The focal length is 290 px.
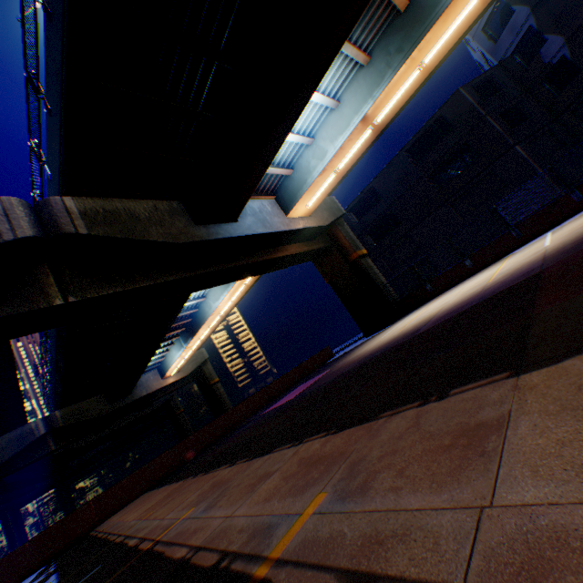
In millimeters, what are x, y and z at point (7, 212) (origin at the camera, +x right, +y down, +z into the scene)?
(-7643, -2122, 7852)

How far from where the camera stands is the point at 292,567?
180cm

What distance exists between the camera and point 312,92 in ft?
29.6

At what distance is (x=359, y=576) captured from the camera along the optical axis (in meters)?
1.43

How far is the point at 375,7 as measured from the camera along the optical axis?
31.5ft

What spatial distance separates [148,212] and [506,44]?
2738 cm

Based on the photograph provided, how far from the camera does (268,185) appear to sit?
14617 millimetres

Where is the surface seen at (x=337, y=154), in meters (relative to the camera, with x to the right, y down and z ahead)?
(2.03, -6.04, 12.85)

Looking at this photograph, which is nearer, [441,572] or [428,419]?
[441,572]

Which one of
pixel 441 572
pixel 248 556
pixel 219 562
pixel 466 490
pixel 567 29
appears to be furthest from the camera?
pixel 567 29

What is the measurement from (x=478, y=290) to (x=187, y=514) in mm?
8664

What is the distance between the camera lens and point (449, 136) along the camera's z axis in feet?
75.2

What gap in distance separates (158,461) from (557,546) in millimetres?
15313

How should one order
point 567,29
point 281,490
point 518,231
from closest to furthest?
point 281,490
point 518,231
point 567,29

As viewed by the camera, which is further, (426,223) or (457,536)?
(426,223)

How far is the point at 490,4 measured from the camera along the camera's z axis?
12.3 m

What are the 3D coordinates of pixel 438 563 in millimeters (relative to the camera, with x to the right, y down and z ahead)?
(624, 1154, 1237)

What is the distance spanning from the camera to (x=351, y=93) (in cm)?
1163

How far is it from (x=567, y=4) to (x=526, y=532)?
1144 inches

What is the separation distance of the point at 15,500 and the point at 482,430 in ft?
261

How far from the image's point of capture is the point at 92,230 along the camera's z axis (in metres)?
8.91

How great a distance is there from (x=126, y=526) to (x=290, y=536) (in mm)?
7195

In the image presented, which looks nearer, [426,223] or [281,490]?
[281,490]
